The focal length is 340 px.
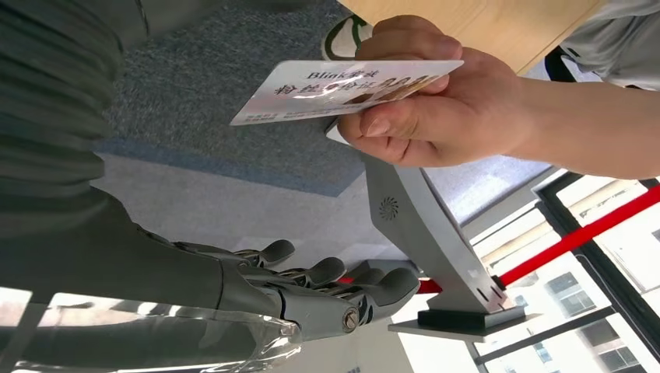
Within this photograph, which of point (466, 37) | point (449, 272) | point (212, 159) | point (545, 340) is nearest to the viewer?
point (466, 37)

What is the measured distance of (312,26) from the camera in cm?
114.6

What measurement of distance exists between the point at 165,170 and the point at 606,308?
337.7cm

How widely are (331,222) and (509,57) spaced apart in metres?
2.01

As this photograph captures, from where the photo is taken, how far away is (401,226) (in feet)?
3.98

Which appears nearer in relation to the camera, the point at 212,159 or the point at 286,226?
the point at 212,159

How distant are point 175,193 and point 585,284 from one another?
3.29 metres

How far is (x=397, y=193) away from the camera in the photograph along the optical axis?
1.25m

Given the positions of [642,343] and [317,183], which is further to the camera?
[642,343]

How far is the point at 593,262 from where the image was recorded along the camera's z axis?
281.8 centimetres

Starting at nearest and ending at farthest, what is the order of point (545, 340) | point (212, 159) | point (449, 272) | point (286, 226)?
point (449, 272) → point (212, 159) → point (286, 226) → point (545, 340)

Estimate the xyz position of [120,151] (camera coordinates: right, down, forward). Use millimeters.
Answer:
(-826, -155, 1313)

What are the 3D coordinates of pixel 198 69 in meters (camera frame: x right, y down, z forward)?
(-0.448, -0.415, 1.137)

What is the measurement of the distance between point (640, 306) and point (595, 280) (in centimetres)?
31.5

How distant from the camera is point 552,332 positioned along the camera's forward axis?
293.3 centimetres

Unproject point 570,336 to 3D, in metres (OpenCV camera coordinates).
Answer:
(2.065, 1.255, 2.846)

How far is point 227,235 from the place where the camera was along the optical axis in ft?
6.90

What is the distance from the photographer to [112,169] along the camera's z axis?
1.38 m

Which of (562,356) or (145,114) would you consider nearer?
(145,114)

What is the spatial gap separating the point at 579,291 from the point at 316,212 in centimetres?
245.3

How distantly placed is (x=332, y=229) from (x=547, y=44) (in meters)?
2.12

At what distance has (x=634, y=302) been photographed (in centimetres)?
256.1

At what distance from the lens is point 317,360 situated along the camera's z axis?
130.95 inches
